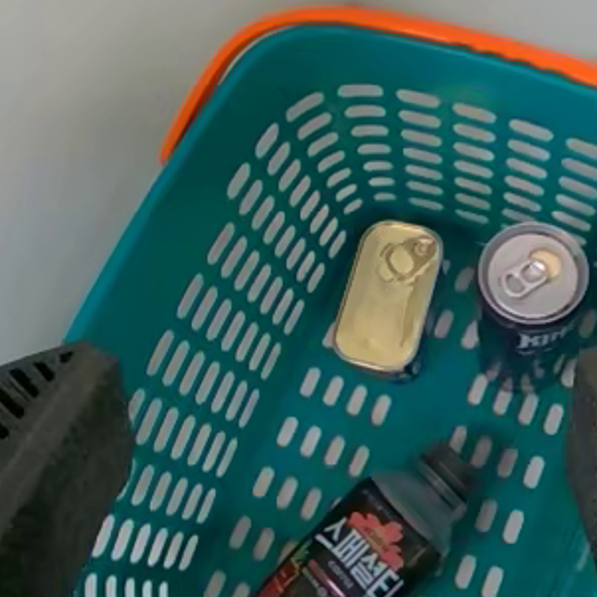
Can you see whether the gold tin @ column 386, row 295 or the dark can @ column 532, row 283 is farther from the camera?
The gold tin.

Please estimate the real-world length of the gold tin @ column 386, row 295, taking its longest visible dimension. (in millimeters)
100 millimeters.

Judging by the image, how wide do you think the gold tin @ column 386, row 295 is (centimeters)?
5.6 centimeters.

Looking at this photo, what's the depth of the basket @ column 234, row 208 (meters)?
0.427 meters.

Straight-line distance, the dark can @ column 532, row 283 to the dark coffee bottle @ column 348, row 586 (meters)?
0.195 meters.

